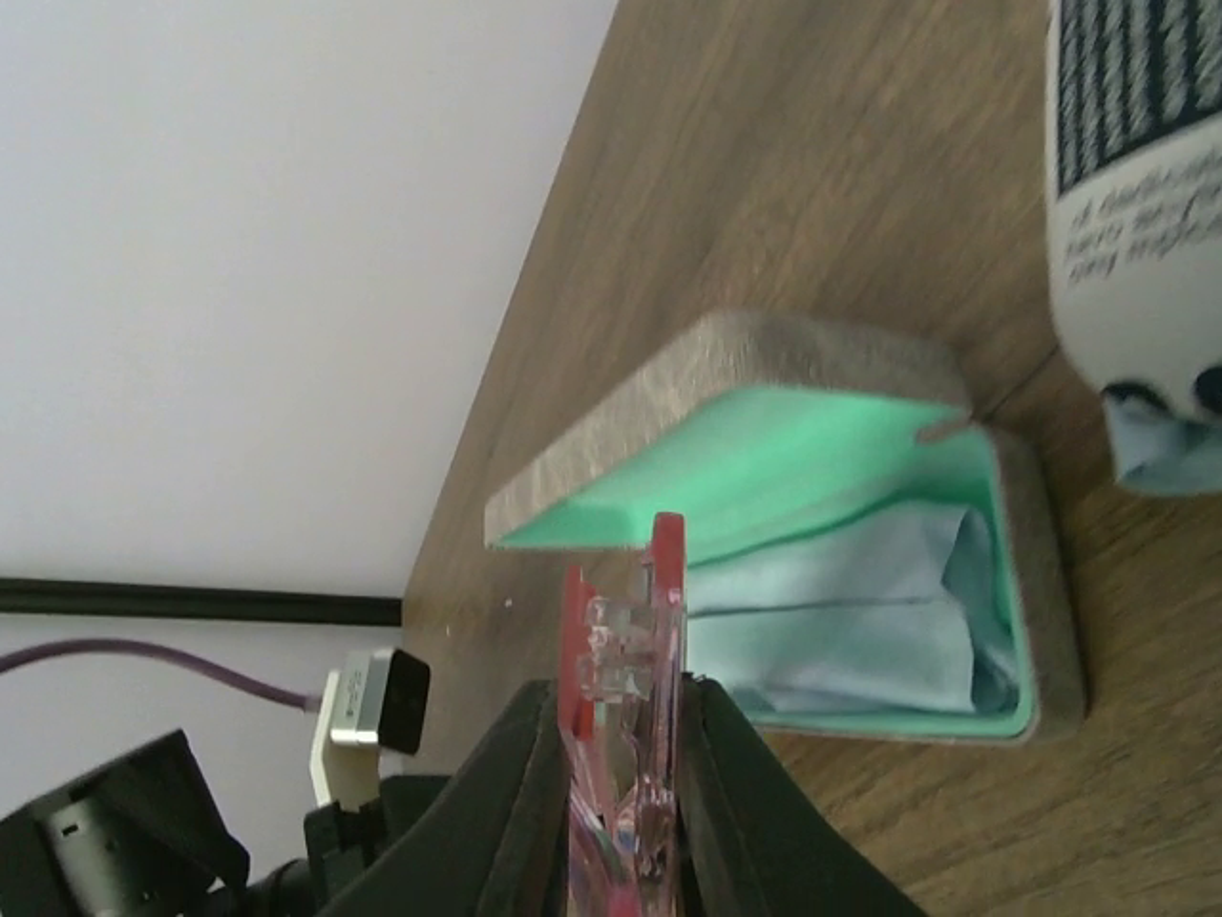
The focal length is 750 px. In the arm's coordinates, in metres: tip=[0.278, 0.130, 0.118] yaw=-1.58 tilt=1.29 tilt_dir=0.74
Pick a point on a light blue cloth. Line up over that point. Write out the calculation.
Light blue cloth: at (871, 612)
Going straight down, the gripper lands at: (1167, 726)
Offset right in the picture ~ -0.062 m
Offset up in the picture ~ 0.028 m
Picture right, in the arm's axes = (cos(yaw), sin(yaw)) = (cos(-1.58), sin(-1.58)) = (-0.009, -1.000)
Picture up, in the arm's axes = (-sin(yaw), cos(yaw)) = (1.000, -0.009)
Move = offset right * picture right + offset up * picture up = -0.062 * (-0.009, -1.000) + 0.028 * (1.000, -0.009) = (0.029, 0.062) m
Target = tip + move = (0.278, 0.130) + (0.029, 0.062) = (0.307, 0.192) m
Length of the move = sqrt(0.029**2 + 0.062**2) = 0.068 m
Lined up to begin with (within 0.02 m)? 0.068 >= 0.02, so no
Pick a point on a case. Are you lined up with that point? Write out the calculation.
Case: at (770, 428)
Going straight down, the gripper lands at: (1167, 726)
Offset right in the picture ~ -0.032 m
Offset up in the picture ~ 0.061 m
Picture right, in the arm's axes = (cos(yaw), sin(yaw)) = (cos(-1.58), sin(-1.58)) = (-0.009, -1.000)
Picture up, in the arm's axes = (-sin(yaw), cos(yaw)) = (1.000, -0.009)
Move = offset right * picture right + offset up * picture up = -0.032 * (-0.009, -1.000) + 0.061 * (1.000, -0.009) = (0.061, 0.031) m
Target = tip + move = (0.278, 0.130) + (0.061, 0.031) = (0.339, 0.161) m
Length of the move = sqrt(0.061**2 + 0.031**2) = 0.068 m
Lined up (within 0.02 m)? 0.068 >= 0.02, so no
